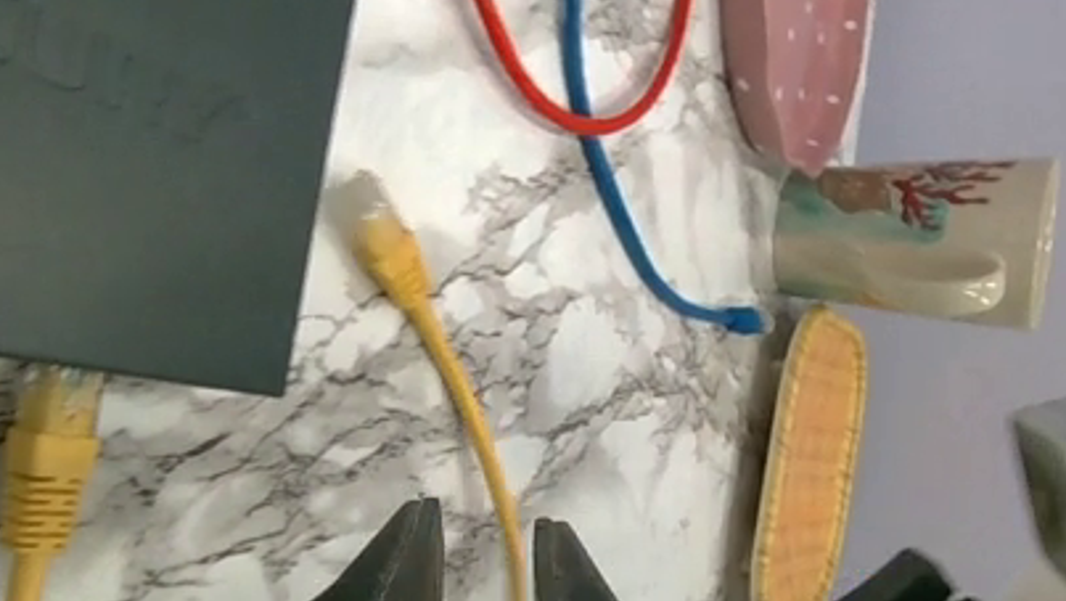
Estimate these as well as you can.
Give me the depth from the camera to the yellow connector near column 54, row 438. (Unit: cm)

I'd say 18.1 cm.

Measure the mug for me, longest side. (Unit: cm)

around 14.1 cm

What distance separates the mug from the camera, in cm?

It's roughly 53.0 cm from the lens.

